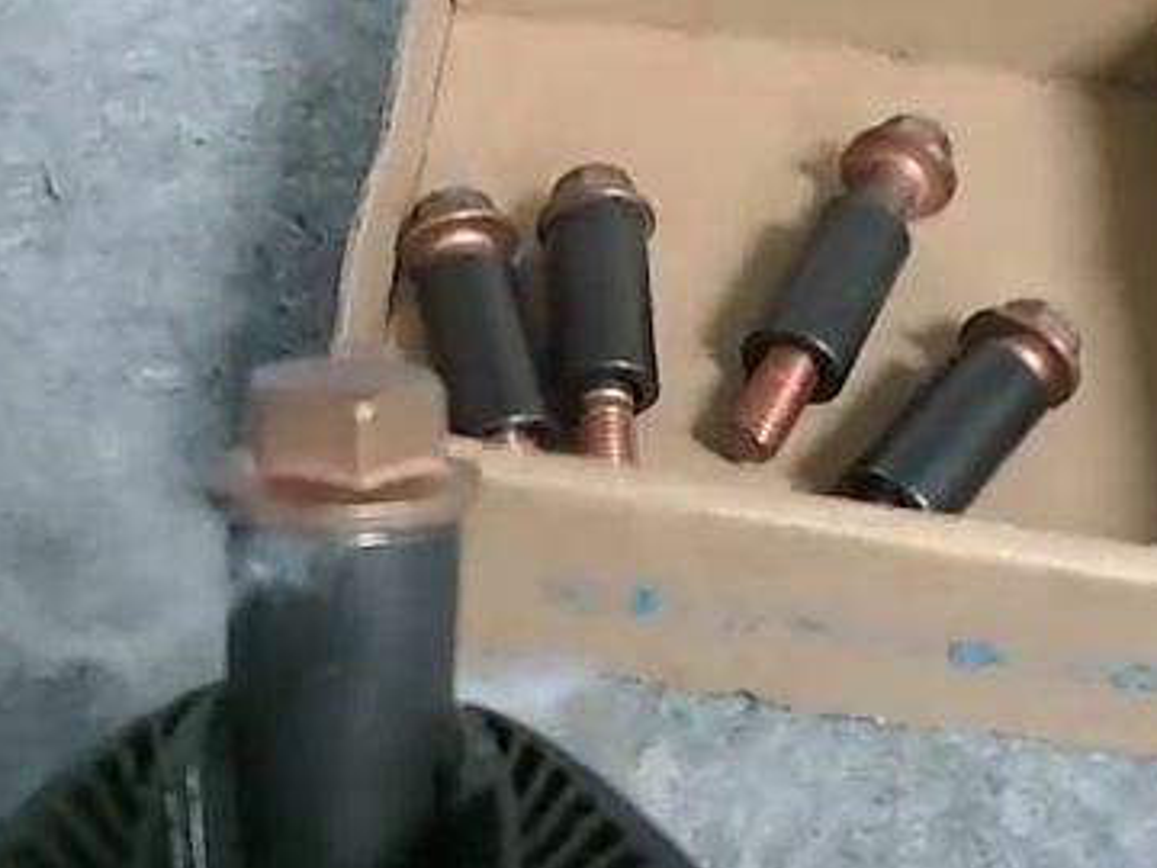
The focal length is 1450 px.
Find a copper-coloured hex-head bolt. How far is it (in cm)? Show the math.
Position in the image: (898, 165)
Opposite edges: (795, 269), (876, 315)
Size in the image = √((876 - 795)² + (315 - 269)²) = 93 px
Actual size ≈ 1.5 cm
Depth = focal length × actual size / size in the image = 1450 × 1.5 / 93 = 23.4 cm
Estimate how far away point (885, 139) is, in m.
0.26
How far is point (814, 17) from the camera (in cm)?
28.7
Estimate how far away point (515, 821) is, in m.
0.11
